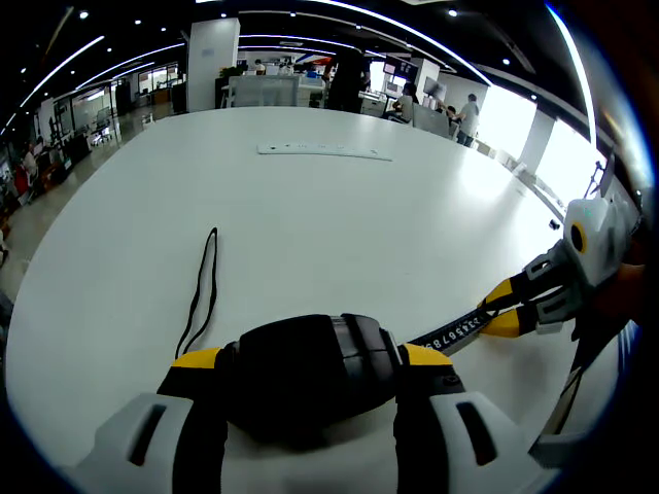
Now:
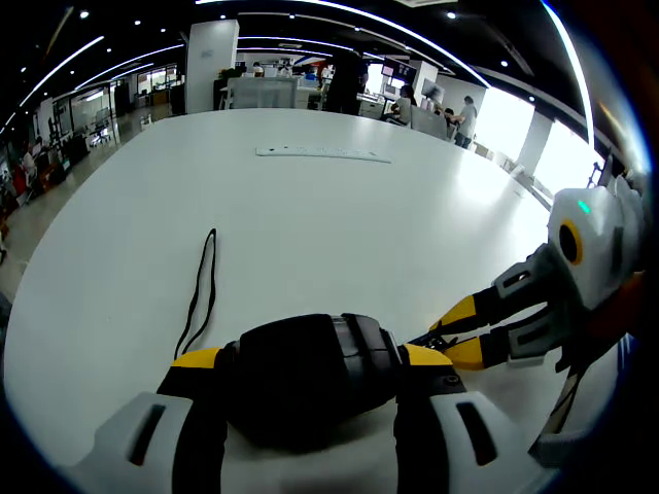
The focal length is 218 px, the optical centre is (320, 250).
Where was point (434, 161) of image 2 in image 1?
[436, 159]
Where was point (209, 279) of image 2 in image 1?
[210, 278]
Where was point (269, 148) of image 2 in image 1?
[270, 146]
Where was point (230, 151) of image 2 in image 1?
[231, 150]
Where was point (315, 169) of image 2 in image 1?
[317, 167]
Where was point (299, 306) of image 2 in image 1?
[300, 305]
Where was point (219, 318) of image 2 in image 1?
[221, 317]
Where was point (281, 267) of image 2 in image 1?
[282, 266]
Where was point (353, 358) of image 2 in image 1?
[353, 359]
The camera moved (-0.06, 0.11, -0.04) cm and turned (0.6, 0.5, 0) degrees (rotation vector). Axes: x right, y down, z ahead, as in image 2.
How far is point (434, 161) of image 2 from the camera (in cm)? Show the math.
Match in image 1: (436, 159)
Lens distortion: too large to triangulate
Estimated depth ≈ 57.9 cm
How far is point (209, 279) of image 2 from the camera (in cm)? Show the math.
Match in image 1: (210, 278)
Lens distortion: too large to triangulate
Estimated depth ≈ 17.1 cm
